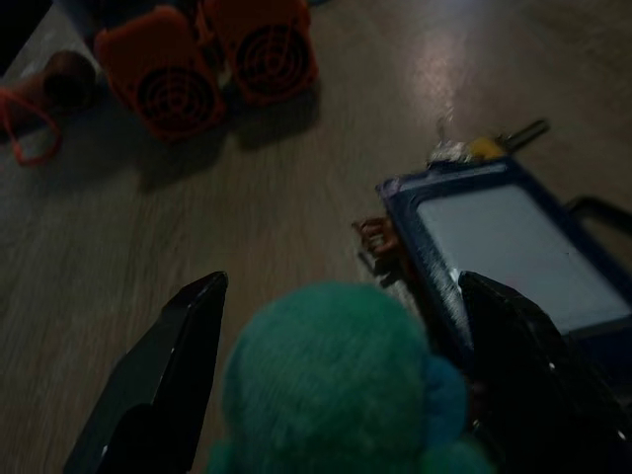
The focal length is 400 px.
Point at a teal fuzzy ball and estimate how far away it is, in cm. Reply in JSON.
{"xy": [336, 385], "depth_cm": 9.8}
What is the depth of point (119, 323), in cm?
21.1
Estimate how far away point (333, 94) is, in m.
0.290
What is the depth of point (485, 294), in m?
0.096
